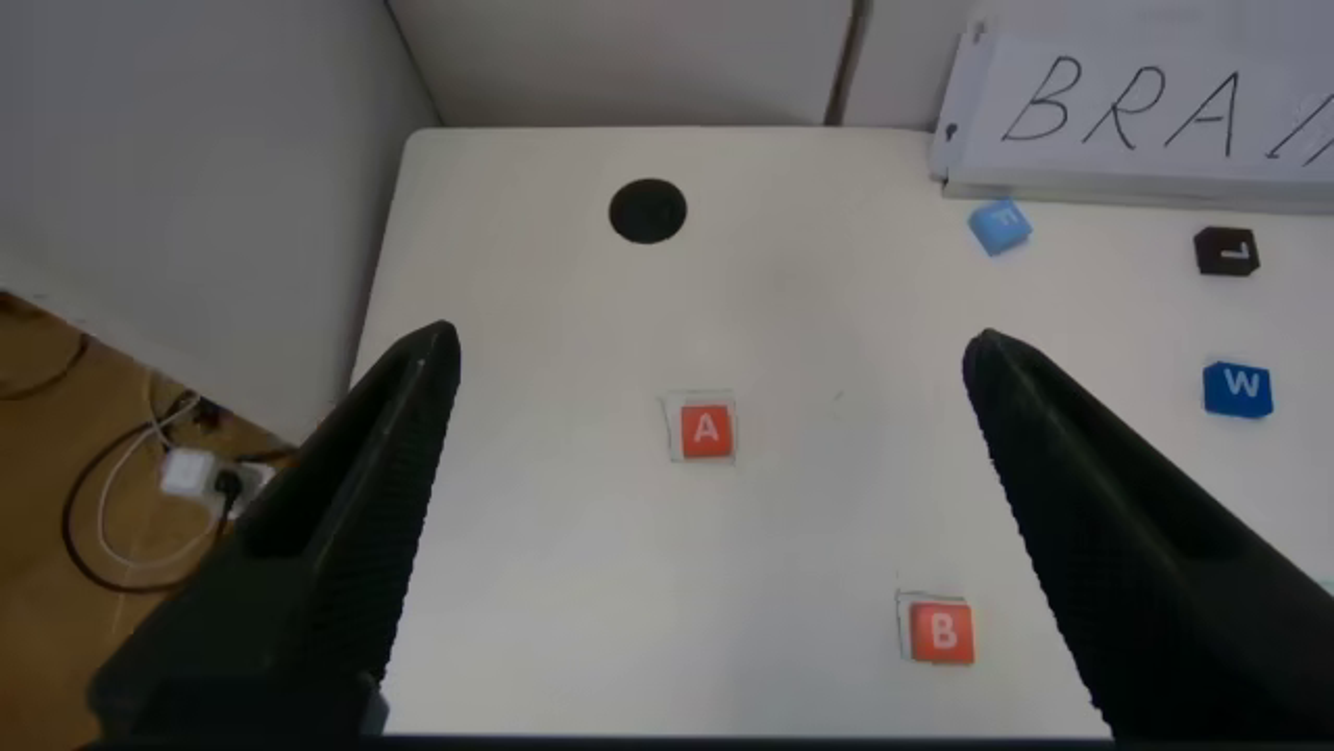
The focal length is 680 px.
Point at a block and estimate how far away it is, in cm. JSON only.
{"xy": [1239, 393], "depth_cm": 41.4}
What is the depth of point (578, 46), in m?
0.482
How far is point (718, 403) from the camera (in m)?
0.444
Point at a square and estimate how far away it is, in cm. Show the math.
Position in the image: (943, 618)
Edge pixels: (911, 634), (972, 634)
Size in the image = 972 - 911 = 61 px
Physical size: about 3.3 cm
Depth = focal length * physical size / size in the image = 680 * 3.3 / 61 = 36.8 cm
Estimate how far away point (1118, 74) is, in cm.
43.8
